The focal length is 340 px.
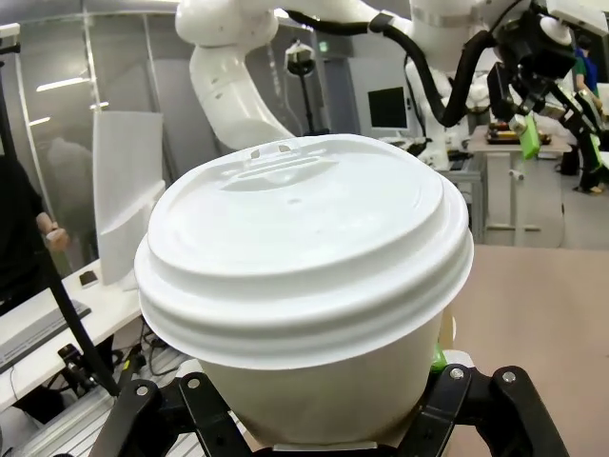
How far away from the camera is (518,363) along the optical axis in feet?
1.185

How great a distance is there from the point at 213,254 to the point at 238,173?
3.7cm

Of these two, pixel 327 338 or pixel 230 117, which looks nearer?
pixel 327 338

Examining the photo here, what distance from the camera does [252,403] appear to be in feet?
0.258

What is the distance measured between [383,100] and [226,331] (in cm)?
309.1

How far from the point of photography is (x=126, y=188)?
30.54 inches

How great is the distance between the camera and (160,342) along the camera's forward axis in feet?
2.640

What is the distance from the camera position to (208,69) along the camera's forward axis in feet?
1.817

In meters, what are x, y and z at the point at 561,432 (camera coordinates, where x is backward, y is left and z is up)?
(-0.246, -0.268, -0.203)

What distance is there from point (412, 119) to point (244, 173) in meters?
2.741

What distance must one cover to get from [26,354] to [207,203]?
35.29 inches

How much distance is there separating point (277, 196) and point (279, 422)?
5.8cm

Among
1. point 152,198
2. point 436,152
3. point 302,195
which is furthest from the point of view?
point 436,152

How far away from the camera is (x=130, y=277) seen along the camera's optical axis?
92.0 cm

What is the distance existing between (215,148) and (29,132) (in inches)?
83.44

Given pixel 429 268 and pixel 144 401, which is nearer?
pixel 429 268

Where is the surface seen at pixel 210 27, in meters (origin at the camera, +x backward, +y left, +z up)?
(-0.500, 0.159, 0.357)

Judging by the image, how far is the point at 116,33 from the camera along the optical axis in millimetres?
2586

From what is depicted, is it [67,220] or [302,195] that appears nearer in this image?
[302,195]

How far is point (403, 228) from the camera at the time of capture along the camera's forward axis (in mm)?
64

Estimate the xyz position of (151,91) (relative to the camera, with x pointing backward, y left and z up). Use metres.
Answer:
(-3.047, 1.532, 1.459)

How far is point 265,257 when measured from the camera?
0.064m

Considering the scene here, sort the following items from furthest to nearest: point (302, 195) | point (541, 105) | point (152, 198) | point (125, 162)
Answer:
point (152, 198) → point (125, 162) → point (541, 105) → point (302, 195)
